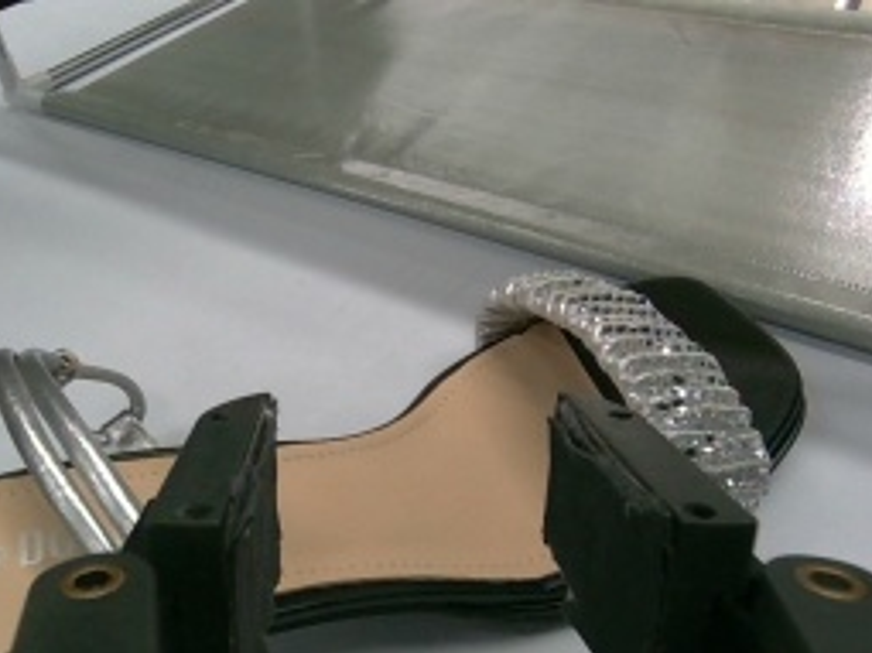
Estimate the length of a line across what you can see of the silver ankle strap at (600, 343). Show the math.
Actual size ≈ 8.0 cm
Edges: (505, 285), (764, 444)
Size in pixels = sqrt((764 - 505)^2 + (444 - 285)^2) = 304 px
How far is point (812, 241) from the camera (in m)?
0.27
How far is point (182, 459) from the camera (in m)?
0.09
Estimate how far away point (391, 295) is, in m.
0.28
